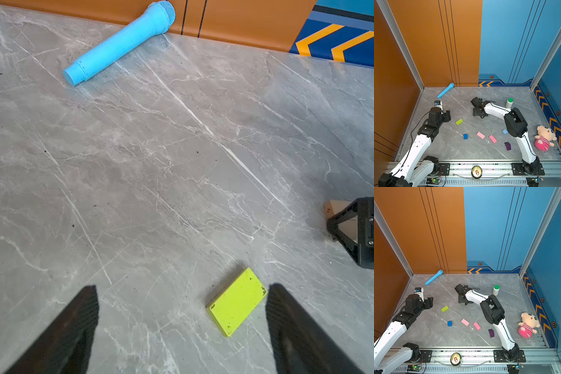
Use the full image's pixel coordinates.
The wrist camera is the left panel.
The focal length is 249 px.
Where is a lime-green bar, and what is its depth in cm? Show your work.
Location: (237, 300)
Edge pixels: (216, 323), (259, 281)
Apparent size = √((259 - 216)² + (323 - 281)²) = 60 px
True size ≈ 6.1 cm
Depth = focal length · true size / apparent size = 249 · 6.1 / 60 = 25.3 cm
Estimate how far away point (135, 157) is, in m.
0.335
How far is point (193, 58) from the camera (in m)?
0.455
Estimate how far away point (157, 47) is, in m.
0.455
